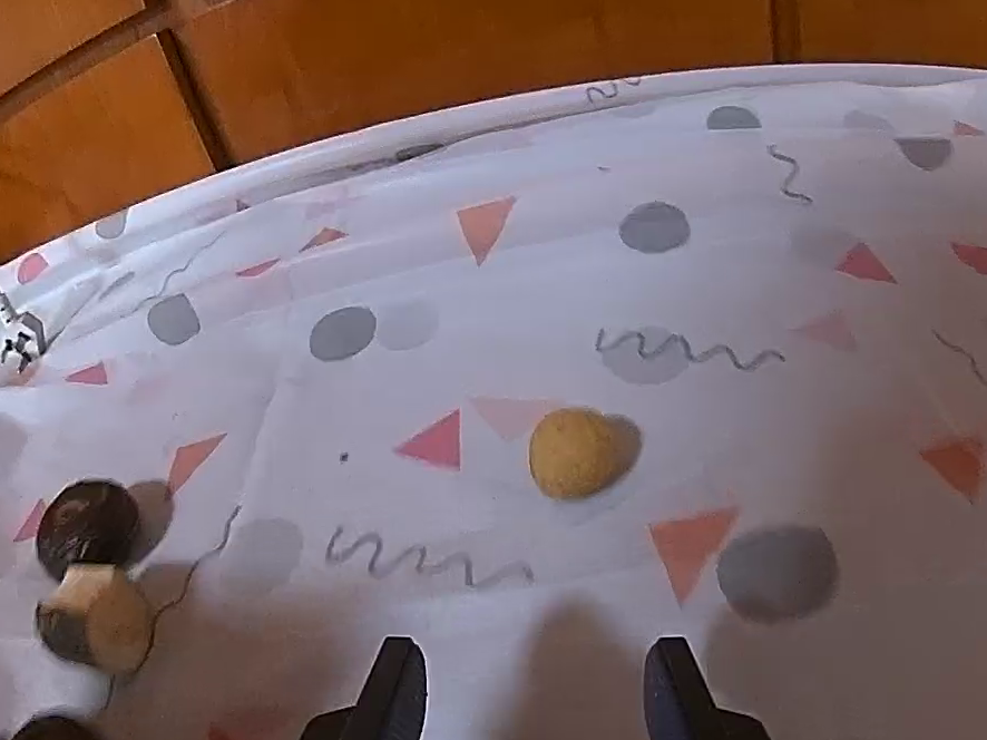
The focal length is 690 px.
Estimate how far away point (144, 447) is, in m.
0.261
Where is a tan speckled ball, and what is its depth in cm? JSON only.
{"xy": [576, 445], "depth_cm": 19.2}
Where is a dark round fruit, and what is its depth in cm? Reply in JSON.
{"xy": [93, 521], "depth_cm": 20.3}
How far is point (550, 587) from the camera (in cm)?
18.0
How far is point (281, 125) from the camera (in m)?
0.400
